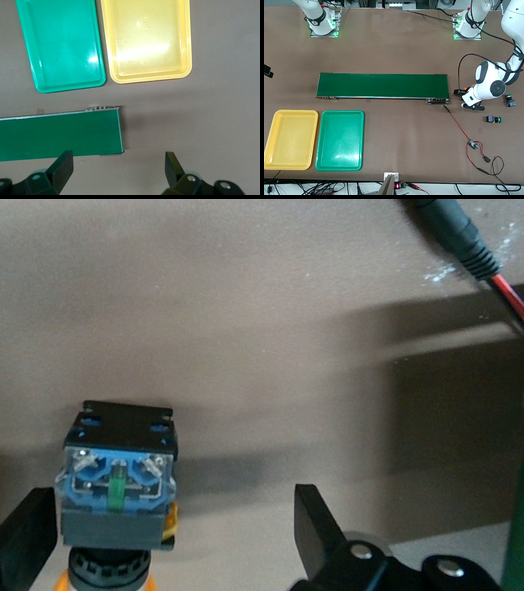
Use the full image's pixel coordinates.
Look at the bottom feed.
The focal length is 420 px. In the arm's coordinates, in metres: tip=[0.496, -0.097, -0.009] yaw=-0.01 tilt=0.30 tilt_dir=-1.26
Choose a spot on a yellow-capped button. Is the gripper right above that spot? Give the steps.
Yellow-capped button: pixel (118, 489)
Going straight down, the gripper lands at: (177, 496)
Error right in the picture ≈ -0.018 m
Error up in the picture ≈ 0.028 m
Picture right, in the arm's axes = (cos(yaw), sin(yaw)) = (cos(-0.01), sin(-0.01)) = (1.000, -0.010)
Picture up, in the arm's axes = (-sin(yaw), cos(yaw)) = (0.010, 1.000)
Move = error right × picture right + error up × picture up = -0.018 × (1.000, -0.010) + 0.028 × (0.010, 1.000) = (-0.018, 0.028) m
Target = tip + move = (0.496, -0.097) + (-0.018, 0.028) = (0.478, -0.069) m
Distance to move = √((-0.018)² + 0.028²) = 0.033 m
Lined up (within 0.02 m)? 0.033 ≥ 0.02, so no
